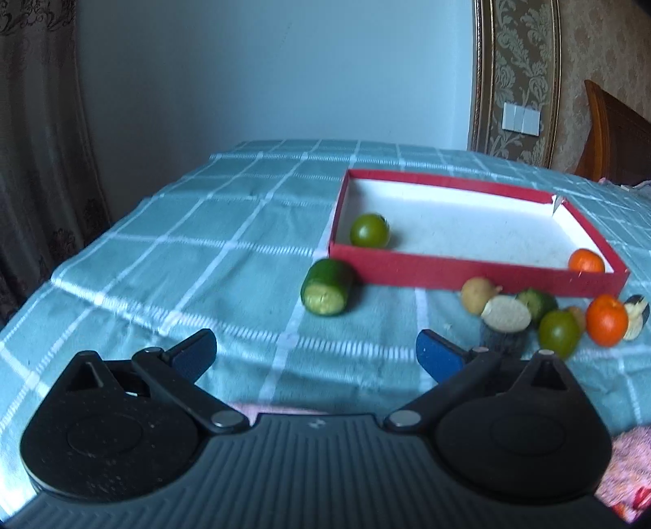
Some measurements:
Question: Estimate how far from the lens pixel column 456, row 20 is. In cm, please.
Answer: 63

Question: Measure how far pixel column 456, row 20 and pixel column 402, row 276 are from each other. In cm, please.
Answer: 92

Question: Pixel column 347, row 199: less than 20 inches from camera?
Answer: Yep.

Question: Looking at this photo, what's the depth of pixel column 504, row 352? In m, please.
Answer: 0.16

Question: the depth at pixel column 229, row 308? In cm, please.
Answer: 22

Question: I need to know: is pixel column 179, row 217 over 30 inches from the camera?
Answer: Nope.

